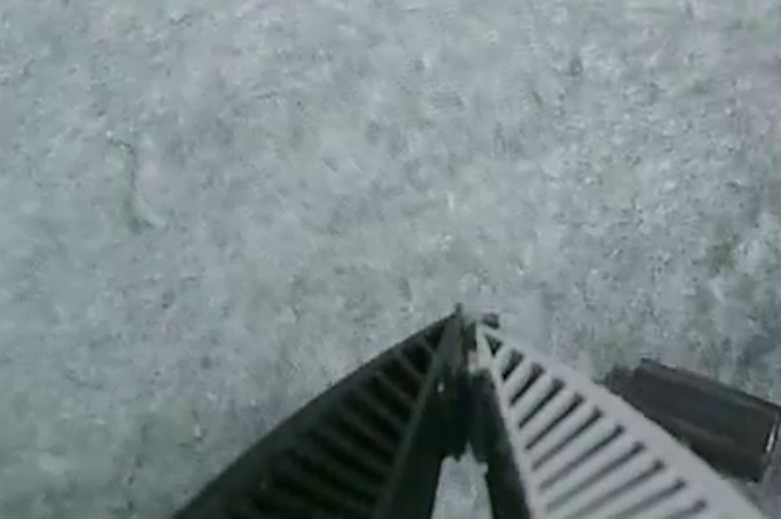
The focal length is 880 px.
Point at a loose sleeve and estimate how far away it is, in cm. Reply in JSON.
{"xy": [696, 416], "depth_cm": 19.1}
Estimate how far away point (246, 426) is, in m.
0.221
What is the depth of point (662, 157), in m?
0.253
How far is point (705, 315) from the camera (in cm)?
22.0
